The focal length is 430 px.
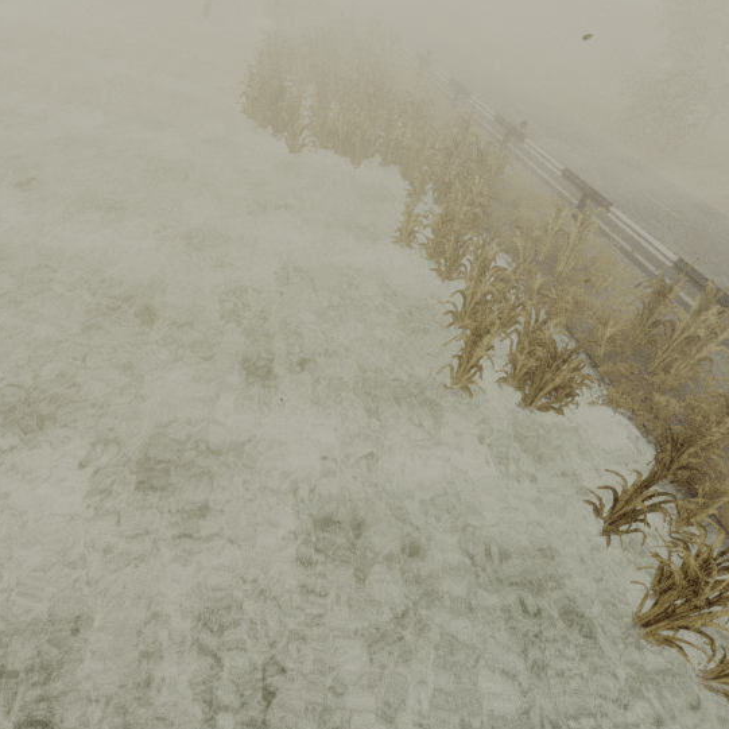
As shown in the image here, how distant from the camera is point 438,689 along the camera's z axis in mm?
4419

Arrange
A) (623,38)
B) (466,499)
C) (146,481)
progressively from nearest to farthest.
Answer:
(146,481)
(466,499)
(623,38)

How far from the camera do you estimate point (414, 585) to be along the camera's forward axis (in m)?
5.08

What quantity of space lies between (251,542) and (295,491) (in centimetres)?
81

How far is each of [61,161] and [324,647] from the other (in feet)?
38.3

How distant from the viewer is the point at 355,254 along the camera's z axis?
9.92 m

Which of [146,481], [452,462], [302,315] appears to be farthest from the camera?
[302,315]

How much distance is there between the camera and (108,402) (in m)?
6.10

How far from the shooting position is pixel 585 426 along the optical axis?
7336 millimetres

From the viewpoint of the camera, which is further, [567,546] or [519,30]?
[519,30]

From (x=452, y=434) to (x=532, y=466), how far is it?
4.32 ft

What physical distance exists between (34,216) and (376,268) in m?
6.84

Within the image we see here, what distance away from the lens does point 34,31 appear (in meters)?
16.4

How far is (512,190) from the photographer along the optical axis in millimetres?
11893

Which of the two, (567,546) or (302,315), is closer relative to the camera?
(567,546)

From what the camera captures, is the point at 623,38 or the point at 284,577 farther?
the point at 623,38

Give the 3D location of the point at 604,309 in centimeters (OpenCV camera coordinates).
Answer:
(523, -121, 911)

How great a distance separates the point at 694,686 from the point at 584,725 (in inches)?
60.4

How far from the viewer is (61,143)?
10.8 m

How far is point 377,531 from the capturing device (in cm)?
547
